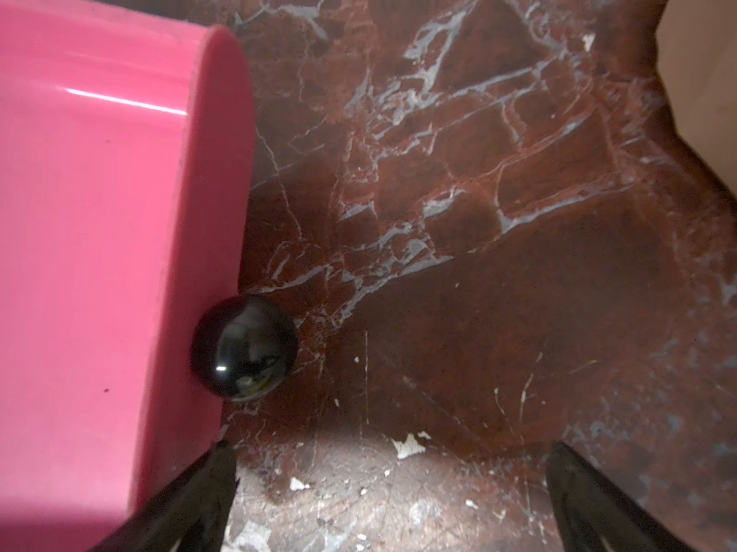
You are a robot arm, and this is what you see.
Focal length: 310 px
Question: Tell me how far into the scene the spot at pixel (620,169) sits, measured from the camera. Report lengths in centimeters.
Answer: 11.2

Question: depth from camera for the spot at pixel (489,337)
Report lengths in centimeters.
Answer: 11.8

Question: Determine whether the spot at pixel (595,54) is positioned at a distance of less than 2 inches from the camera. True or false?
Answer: false

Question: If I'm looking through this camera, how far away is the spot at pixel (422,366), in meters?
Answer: 0.124

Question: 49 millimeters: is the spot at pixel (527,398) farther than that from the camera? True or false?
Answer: true

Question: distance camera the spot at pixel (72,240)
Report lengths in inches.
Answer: 4.5

